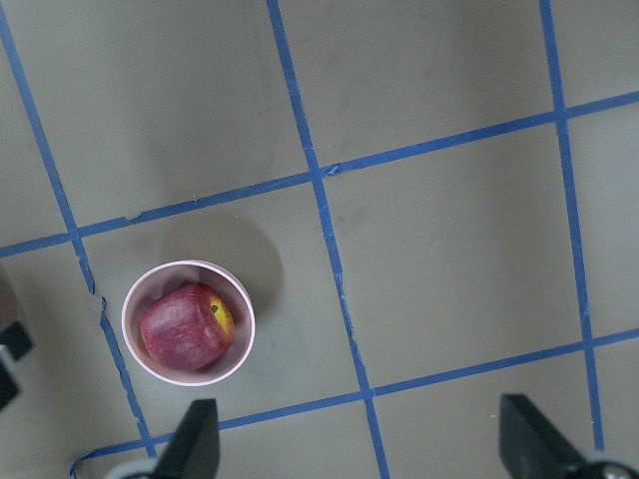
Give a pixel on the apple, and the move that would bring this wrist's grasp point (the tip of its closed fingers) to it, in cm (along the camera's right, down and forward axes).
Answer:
(186, 323), offset (-13.3, 1.7, 25.5)

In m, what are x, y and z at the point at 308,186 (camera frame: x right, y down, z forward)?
(-0.012, -0.053, 0.446)

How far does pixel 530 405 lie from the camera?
13.6cm

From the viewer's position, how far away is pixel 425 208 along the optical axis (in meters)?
0.450

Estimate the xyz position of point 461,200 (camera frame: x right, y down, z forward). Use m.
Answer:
(0.136, -0.040, 0.448)

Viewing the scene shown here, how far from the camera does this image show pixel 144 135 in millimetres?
435

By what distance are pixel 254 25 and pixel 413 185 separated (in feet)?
0.678

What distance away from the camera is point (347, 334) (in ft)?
1.568

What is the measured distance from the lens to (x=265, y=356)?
0.483 meters

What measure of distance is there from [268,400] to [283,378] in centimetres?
3.0

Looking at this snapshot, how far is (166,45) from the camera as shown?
41.8 cm

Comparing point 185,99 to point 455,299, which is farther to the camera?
point 455,299

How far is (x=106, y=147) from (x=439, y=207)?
323 millimetres

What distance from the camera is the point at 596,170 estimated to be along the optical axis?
0.443 m

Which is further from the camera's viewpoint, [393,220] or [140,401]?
[140,401]

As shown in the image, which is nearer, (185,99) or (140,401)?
(185,99)

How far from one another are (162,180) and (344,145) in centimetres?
17.8

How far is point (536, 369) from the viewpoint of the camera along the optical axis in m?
0.487
